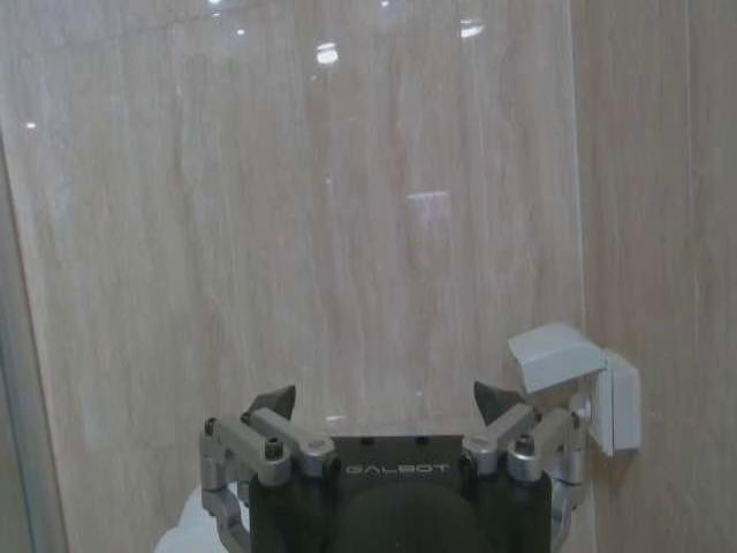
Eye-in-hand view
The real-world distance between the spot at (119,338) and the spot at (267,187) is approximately 369 millimetres.
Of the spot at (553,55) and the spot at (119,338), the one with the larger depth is the spot at (119,338).
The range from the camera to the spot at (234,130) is 662 millimetres.
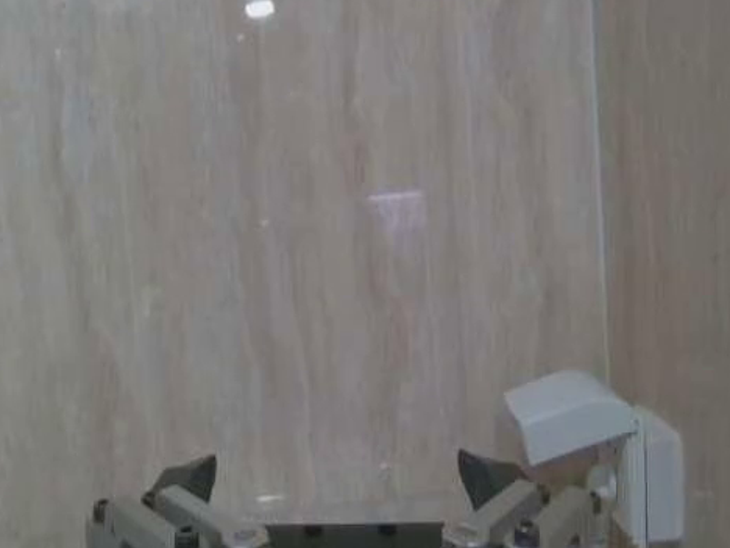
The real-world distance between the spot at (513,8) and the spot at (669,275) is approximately 300 millimetres.
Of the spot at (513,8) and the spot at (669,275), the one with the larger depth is the spot at (513,8).
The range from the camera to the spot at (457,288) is 657 millimetres.
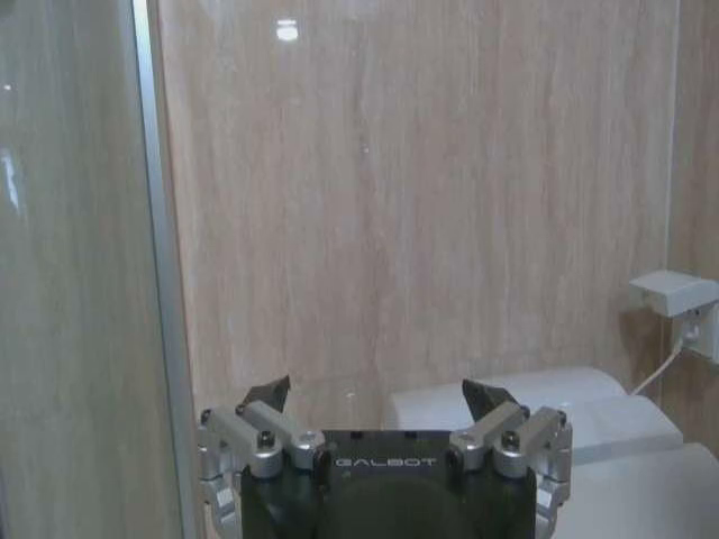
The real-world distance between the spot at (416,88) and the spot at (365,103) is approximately 101 millimetres.
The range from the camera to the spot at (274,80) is 655 millimetres.
